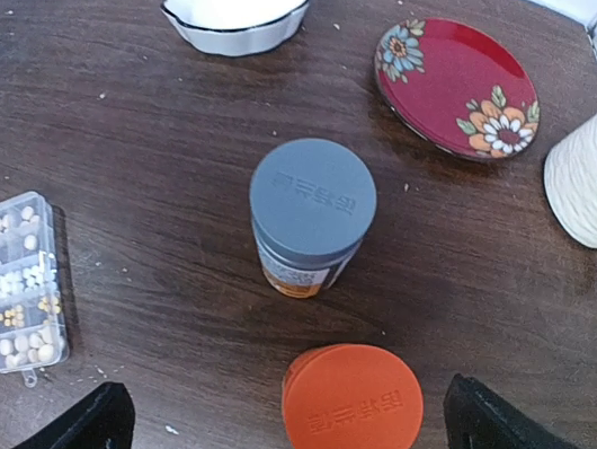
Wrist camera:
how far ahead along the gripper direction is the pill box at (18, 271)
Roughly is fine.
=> 0.13 meters from the fingertips.
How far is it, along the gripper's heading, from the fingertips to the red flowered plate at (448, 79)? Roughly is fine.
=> I'd say 0.26 meters.
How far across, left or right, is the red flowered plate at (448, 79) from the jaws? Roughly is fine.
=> Should be 0.14 meters to the right.
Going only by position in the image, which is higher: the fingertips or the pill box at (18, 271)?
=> In the image, the pill box at (18, 271) appears higher than the fingertips.
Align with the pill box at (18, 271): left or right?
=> The pill box at (18, 271)? left.
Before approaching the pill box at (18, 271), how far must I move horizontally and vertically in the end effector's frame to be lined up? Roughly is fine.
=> You'd move 0.20 meters to the left and 0.05 meters down.
